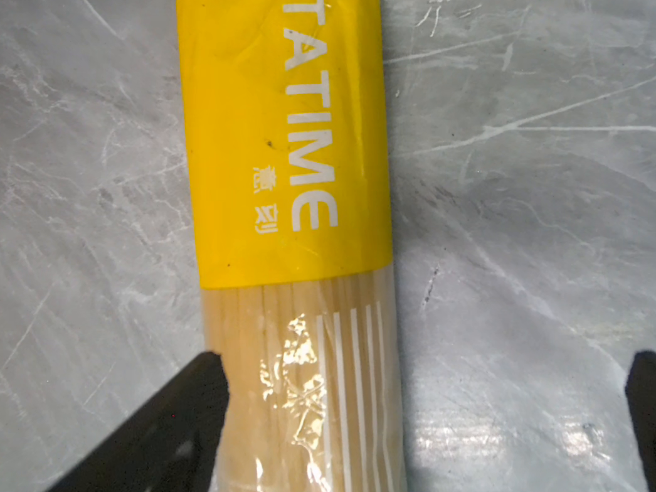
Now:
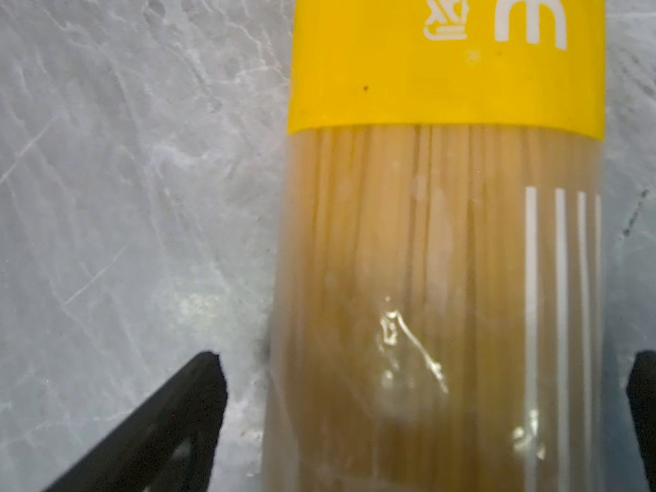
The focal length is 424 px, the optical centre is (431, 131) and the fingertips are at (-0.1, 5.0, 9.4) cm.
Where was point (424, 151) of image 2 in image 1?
[265, 300]
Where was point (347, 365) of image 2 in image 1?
[239, 425]
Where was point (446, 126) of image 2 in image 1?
[274, 284]
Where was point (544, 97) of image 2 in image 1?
[324, 260]
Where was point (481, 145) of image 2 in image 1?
[293, 293]
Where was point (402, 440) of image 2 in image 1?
[267, 463]
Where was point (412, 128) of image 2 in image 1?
[256, 288]
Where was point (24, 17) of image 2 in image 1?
[19, 218]
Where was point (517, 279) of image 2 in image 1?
[315, 370]
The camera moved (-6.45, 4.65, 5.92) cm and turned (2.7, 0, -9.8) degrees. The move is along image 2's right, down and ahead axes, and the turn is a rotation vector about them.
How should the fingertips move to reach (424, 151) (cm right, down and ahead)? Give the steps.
Same point in image 1: (265, 300)
Lens distortion: small
Corrected for the turn = (265, 300) rotated by (-2.7, 0, 9.8) degrees = (233, 292)
Shift in x = 233 - 424 = -191 px
Pixels from centre = 233 - 431 = -198 px
Depth = (focal length * move right - pixels from centre * move ahead) / shift = (424 * (-6.45) - (-198) * 5.92) / (-191) = (-2734.8 - (-1172.16)) / (-191) = -1562.64 / (-191) = 8.2 cm
Right of the camera = (x - centre x) * depth / focal length = (424 - 431) * 8.2 / 424 = -0.1 cm
Down from the camera = (y - centre y) * depth / focal length = (151 - 131) * 8.2 / 424 = 0.4 cm
Offset = (right, down, depth) - fingertips = (-0.1, 0.4, 8.2) - (-0.1, 5.0, 9.4) = (0.0, -4.6, -1.2) cm
If I closed now, would that point be between the fingertips? no
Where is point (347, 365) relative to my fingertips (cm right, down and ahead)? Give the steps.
Same point in image 1: (239, 425)
Lens distortion: small
Corrected for the turn = (239, 425) rotated by (-2.7, 0, 9.8) degrees = (182, 417)
Shift in x = 182 - 347 = -165 px
Pixels from centre = 182 - 431 = -249 px
Depth = (focal length * move right - pixels from centre * move ahead) / shift = (424 * (-6.45) - (-249) * 5.92) / (-165) = (-2734.8 - (-1474.08)) / (-165) = -1260.72 / (-165) = 7.6 cm
Right of the camera: about -1.5 cm
Down from the camera: about 4.0 cm
Offset = (right, down, depth) - fingertips = (-1.5, 4.0, 7.6) - (-0.1, 5.0, 9.4) = (-1.4, -1.0, -1.8) cm
If I closed now, would that point be between the fingertips? maybe
